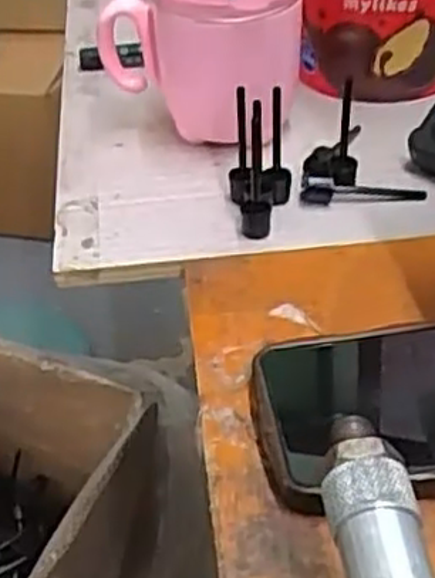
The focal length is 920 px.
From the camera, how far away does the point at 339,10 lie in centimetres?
52.6

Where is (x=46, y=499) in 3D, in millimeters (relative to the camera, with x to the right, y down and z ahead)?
(-174, 214, 926)

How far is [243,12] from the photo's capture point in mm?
462

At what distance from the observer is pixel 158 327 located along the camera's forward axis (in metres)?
1.452

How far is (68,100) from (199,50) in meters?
0.140

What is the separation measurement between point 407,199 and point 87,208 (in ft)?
0.545

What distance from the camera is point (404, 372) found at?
1.484ft

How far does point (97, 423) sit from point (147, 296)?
2.070 ft

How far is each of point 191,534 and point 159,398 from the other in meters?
0.113

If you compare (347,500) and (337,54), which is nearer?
(347,500)

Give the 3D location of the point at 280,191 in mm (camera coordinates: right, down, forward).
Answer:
(32, -50, 469)

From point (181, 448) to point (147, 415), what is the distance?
1.50 inches

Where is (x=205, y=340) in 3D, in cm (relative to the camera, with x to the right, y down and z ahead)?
(-0.5, 2.2, 40.3)

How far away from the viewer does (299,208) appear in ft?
1.568

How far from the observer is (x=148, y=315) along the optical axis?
1.450m

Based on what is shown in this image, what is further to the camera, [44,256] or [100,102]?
[44,256]

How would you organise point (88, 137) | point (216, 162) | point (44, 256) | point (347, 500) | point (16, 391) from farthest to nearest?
point (44, 256), point (16, 391), point (88, 137), point (216, 162), point (347, 500)

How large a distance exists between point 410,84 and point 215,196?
0.150 m

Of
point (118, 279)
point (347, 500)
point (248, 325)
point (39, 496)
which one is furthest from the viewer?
point (39, 496)

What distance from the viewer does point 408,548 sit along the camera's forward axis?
0.230m

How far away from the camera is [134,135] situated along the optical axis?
544 millimetres

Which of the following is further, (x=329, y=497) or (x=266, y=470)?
(x=266, y=470)

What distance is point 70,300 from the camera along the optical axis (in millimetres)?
1483
